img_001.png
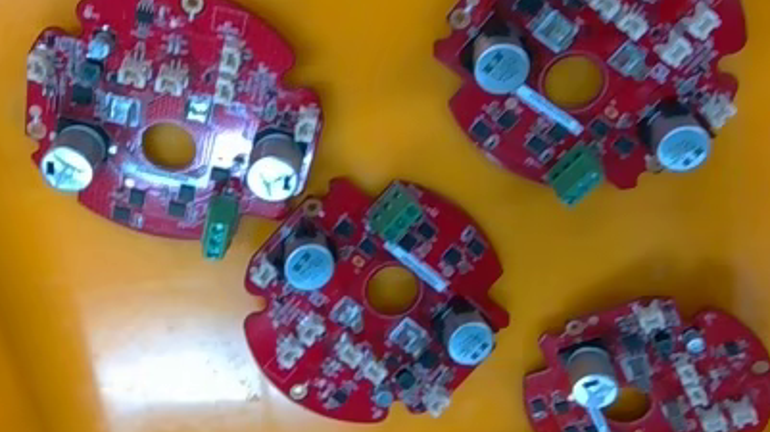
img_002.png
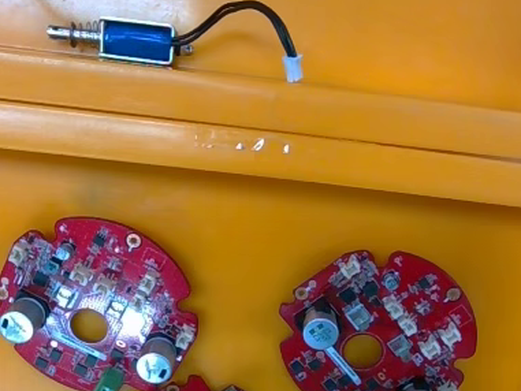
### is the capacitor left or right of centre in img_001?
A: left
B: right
A

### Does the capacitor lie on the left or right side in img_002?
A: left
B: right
A

